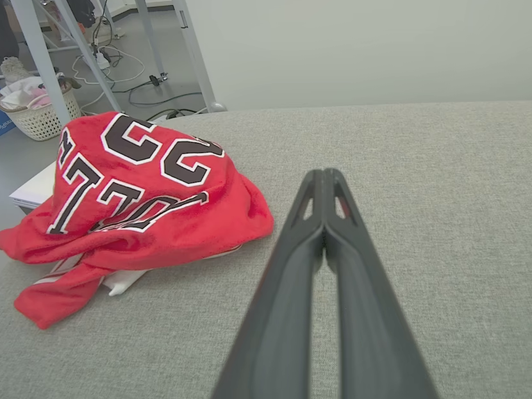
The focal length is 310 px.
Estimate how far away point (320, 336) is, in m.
0.206
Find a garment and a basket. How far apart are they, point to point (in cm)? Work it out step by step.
Garment: pixel (153, 205), depth ≈ 24.8 cm
Basket: pixel (36, 121), depth ≈ 113.2 cm
Offset across the image ≈ 91.3 cm
Depth offset = 113.2 − 24.8 = 88.4 cm
Straight-line distance = √(offset across the image² + depth offset²) = √(91.3² + 88.4²) = 127.1 cm
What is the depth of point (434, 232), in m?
0.260
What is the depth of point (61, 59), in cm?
200.4
